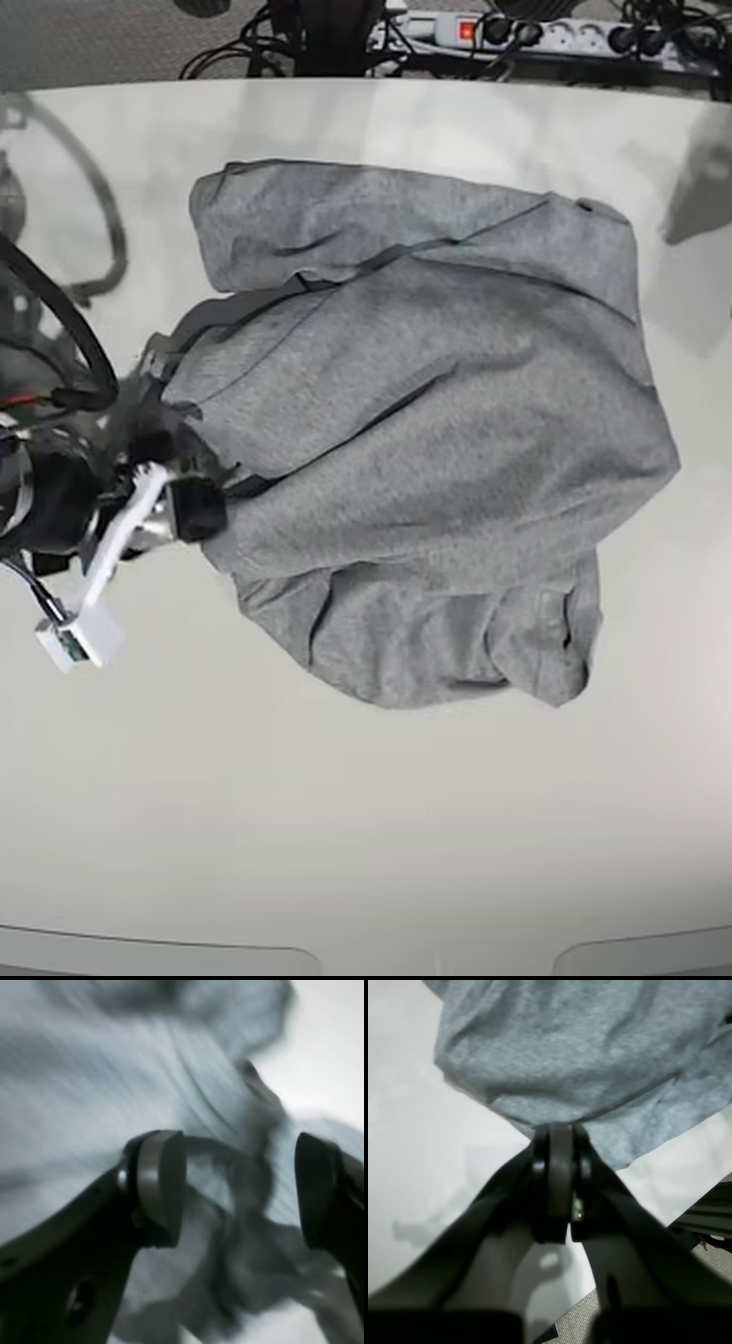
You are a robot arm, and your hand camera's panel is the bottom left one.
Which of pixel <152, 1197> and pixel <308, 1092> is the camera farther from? Pixel <308, 1092>, it's more distant.
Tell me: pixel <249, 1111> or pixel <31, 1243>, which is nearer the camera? Pixel <31, 1243> is nearer.
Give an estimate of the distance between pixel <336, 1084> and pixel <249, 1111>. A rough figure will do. Straight line: 5 cm.
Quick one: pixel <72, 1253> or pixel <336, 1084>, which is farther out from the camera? Farther: pixel <336, 1084>
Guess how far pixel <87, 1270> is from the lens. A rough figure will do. Maybe 7 cm.
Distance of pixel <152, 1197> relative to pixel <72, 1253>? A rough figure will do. That's roughly 3 cm.
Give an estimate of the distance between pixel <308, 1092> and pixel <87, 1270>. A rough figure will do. It comes to 14 cm.
